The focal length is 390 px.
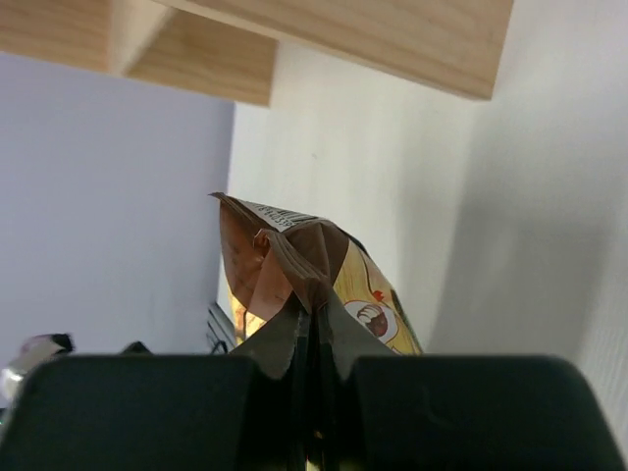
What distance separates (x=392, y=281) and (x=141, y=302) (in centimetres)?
59.0

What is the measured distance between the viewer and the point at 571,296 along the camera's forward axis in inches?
8.26

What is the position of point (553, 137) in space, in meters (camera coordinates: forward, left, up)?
(0.221, -0.137, 0.059)

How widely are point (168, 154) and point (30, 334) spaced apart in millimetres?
397

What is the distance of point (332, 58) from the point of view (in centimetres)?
42.8

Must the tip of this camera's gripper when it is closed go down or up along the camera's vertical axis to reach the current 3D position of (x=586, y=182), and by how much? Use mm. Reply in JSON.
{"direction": "up", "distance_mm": 51}

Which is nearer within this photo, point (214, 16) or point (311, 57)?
point (214, 16)

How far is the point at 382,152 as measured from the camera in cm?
34.9

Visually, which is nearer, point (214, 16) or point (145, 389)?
point (145, 389)

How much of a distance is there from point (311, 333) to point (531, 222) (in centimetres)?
18.9

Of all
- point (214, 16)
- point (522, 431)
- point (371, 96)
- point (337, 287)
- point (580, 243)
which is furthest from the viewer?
point (371, 96)

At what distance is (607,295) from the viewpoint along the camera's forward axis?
195mm

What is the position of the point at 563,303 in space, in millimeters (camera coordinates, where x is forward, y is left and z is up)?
(213, -138, -36)

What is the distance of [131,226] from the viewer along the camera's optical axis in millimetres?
705

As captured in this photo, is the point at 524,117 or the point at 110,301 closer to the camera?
the point at 524,117

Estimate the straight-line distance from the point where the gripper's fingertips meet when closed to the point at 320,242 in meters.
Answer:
0.019

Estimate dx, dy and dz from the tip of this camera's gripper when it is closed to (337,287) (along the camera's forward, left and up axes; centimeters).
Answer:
(0.1, -0.9, 0.1)

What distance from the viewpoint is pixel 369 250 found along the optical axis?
0.363 meters

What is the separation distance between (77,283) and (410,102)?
2.145ft

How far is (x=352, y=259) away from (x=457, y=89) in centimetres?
15.4

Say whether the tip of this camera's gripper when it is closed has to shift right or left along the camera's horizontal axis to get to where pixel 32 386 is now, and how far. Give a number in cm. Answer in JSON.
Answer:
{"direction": "left", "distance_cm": 2.4}

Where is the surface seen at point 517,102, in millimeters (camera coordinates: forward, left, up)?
(240, -126, 87)

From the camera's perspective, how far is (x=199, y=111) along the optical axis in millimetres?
716

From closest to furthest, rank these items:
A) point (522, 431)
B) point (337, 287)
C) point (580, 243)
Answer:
point (522, 431) → point (337, 287) → point (580, 243)

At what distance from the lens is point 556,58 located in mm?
220

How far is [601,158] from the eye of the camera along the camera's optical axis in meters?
0.200
